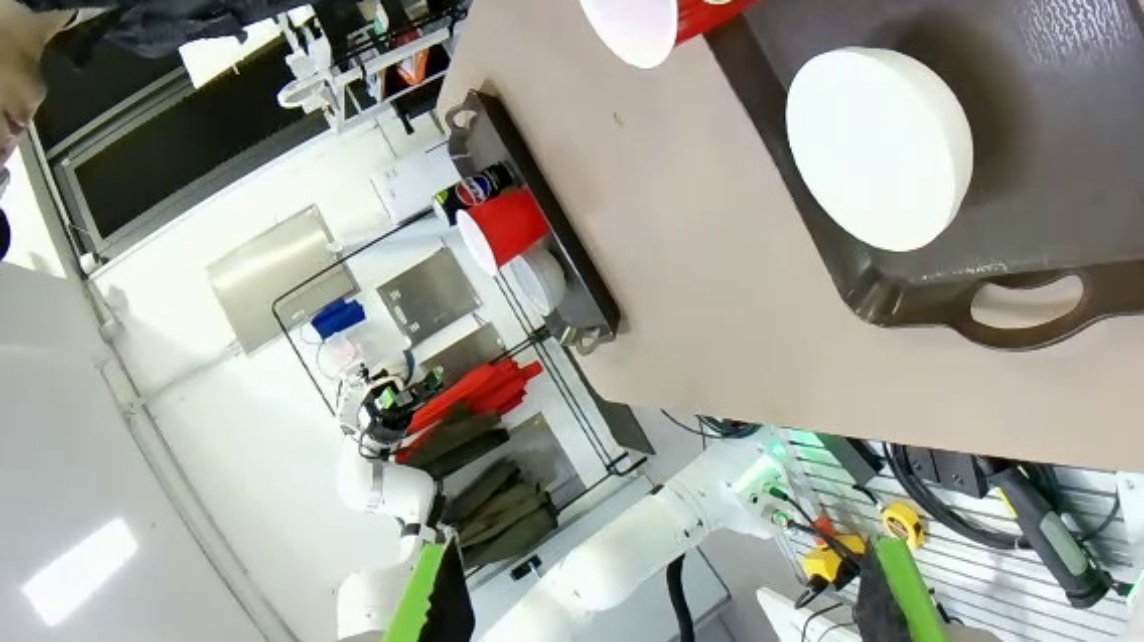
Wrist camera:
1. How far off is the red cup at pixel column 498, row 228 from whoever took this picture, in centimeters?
~95.4 centimeters
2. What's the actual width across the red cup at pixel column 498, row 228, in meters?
~0.082 meters
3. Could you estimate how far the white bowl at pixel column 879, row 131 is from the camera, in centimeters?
~34.1 centimeters
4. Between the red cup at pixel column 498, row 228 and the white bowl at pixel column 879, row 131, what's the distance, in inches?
~27.2 inches
